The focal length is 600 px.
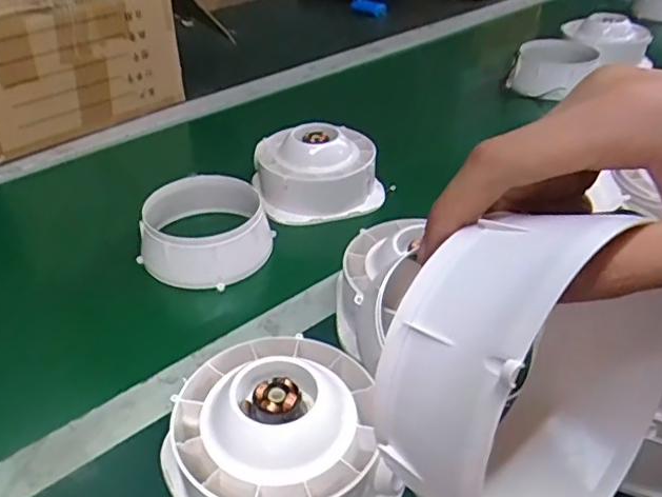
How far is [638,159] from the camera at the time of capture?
19.4 cm

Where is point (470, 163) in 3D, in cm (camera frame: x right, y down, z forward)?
(4.6, -2.8, 20.4)

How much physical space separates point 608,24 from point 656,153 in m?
0.884

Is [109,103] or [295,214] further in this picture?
[109,103]

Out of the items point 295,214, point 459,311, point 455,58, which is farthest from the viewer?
point 455,58

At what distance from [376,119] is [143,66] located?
2.032 ft

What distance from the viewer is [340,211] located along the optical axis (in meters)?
0.651

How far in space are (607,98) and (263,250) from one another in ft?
1.368

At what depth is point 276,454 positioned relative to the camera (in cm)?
33.7

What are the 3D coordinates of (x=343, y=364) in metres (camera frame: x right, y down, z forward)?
(0.008, 0.079, 0.408)

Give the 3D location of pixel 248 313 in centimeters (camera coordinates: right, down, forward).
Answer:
(-10.2, 8.1, 74.6)

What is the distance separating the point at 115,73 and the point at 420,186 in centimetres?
93.7

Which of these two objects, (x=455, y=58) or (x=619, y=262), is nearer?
(x=619, y=262)

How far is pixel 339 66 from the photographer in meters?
0.996

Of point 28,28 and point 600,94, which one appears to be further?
point 28,28

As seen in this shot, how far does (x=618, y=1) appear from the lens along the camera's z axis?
1.651 meters

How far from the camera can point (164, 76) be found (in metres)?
0.826

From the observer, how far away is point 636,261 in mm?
190

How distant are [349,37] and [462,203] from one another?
1034mm

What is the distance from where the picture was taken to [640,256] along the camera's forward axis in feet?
0.622

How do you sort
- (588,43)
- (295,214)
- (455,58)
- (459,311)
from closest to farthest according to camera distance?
(459,311) → (295,214) → (588,43) → (455,58)

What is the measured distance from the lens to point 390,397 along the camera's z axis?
20.2 cm

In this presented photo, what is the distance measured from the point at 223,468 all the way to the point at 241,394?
49 millimetres
